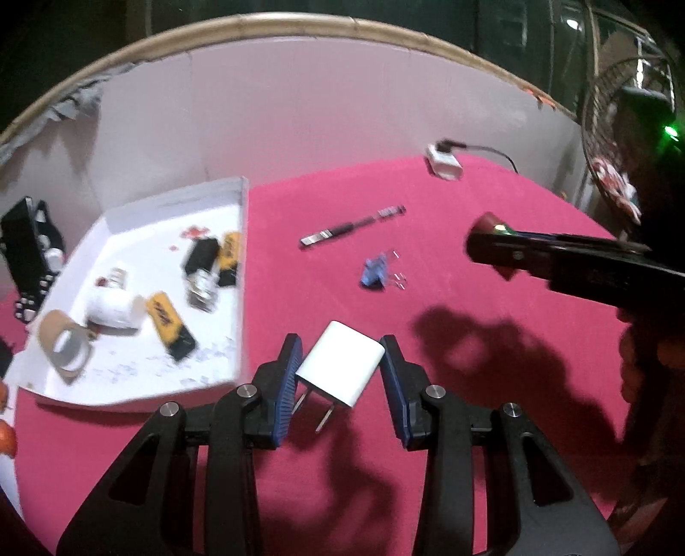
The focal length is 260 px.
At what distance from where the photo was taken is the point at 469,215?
0.330 meters

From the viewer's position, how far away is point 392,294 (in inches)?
8.94

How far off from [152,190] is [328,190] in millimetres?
279

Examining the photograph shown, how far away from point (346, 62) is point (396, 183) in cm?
23.3

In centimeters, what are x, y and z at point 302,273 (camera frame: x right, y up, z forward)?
(-3.5, 0.6, 24.8)

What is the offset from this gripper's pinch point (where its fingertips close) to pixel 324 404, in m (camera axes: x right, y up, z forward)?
(-0.009, -0.046, 0.027)

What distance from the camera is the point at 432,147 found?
48.8cm

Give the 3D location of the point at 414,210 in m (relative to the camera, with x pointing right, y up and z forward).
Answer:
(0.103, 0.094, 0.338)

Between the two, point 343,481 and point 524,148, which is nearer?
point 343,481

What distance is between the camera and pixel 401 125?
45.3 centimetres

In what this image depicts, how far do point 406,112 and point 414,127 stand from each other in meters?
0.039

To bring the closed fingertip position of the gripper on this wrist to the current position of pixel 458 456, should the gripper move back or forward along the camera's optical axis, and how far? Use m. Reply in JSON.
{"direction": "back", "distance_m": 0.081}

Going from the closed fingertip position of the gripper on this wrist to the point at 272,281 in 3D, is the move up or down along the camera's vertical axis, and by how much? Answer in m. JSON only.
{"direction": "up", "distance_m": 0.033}

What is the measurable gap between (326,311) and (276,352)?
0.054m

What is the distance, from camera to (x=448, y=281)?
0.238 meters

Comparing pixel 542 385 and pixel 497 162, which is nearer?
pixel 542 385

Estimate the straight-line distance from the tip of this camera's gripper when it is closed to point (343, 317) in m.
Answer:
0.080

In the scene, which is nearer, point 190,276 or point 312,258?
point 190,276

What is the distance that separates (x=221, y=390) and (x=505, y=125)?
919 mm

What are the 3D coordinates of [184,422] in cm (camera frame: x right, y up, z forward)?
(-4.8, -4.4, 6.3)

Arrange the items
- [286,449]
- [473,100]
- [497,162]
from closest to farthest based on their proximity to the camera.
1. [286,449]
2. [473,100]
3. [497,162]

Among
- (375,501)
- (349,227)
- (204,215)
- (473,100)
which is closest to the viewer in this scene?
(375,501)

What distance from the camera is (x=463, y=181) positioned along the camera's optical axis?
0.422m

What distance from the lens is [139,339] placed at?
0.590 feet

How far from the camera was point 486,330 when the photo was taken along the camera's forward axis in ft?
0.639

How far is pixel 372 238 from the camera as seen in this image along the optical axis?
28.9cm

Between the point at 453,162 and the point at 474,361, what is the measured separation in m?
0.386
